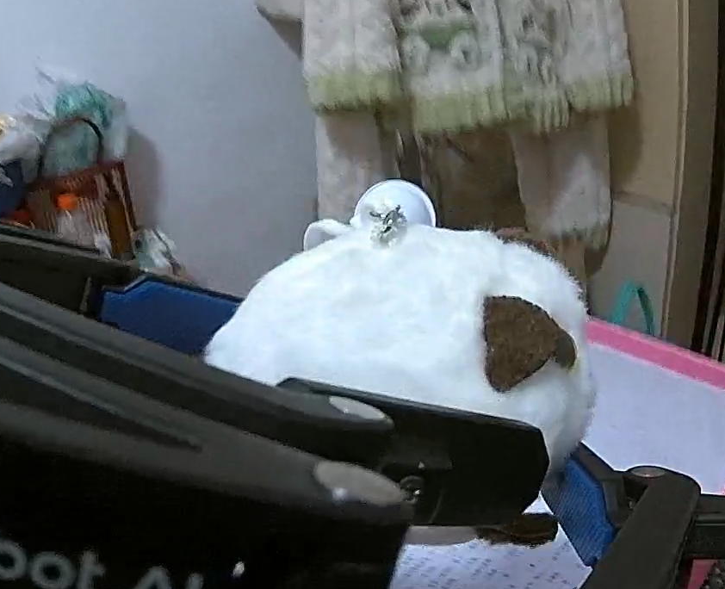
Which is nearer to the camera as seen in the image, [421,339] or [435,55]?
[421,339]

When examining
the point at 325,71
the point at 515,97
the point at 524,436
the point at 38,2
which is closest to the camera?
the point at 524,436

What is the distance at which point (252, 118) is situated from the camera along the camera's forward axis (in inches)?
56.00

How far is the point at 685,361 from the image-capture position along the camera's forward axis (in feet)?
0.841

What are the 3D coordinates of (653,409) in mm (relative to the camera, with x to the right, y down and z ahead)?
(136, 54, 276)

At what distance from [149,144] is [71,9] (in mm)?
348

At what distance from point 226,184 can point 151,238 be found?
0.329 meters

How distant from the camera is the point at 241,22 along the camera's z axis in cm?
132.8

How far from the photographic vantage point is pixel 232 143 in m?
1.416

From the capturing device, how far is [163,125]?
4.325ft

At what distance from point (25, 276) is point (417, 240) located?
89mm

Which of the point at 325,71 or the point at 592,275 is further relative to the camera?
the point at 592,275

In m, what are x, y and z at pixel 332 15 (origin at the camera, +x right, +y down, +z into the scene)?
(-0.043, -0.370, 0.798)

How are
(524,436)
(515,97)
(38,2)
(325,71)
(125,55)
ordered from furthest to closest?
(125,55), (38,2), (515,97), (325,71), (524,436)

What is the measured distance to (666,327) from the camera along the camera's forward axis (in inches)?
45.33

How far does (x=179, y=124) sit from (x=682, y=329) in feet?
3.753

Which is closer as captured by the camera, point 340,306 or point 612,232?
point 340,306

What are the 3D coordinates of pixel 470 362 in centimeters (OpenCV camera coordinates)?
(2.3, 1.4, 13.3)

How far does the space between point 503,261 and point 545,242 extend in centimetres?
109.3

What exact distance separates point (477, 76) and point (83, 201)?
29.10 inches

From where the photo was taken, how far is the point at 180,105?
132.6 centimetres

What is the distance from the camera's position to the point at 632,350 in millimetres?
278

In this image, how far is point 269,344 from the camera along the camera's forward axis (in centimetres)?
14.3
